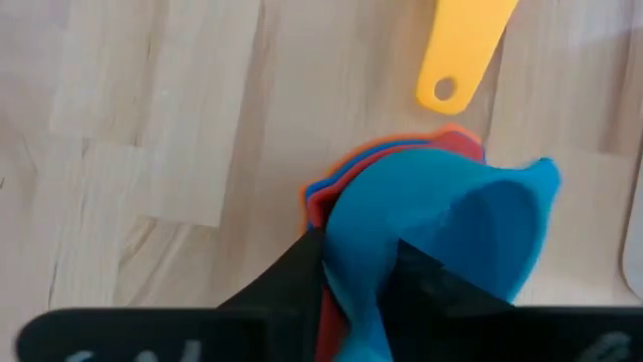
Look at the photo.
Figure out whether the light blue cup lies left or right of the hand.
Right

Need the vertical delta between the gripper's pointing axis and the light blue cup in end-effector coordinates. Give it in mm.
Up: 6 millimetres

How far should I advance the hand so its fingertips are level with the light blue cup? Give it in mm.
10 millimetres

